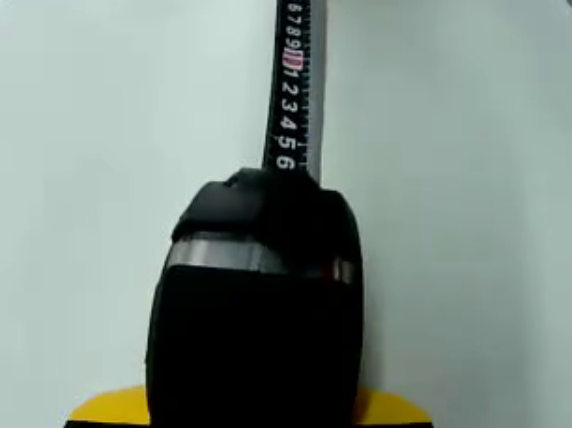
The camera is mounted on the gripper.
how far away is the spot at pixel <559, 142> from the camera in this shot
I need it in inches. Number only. 7.7
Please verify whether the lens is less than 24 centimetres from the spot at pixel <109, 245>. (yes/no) yes
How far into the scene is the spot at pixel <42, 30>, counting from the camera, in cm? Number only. 24.8
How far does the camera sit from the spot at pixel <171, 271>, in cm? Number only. 7.4
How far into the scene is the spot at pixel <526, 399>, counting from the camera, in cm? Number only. 13.5
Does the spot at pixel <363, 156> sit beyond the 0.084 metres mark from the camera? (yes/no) yes
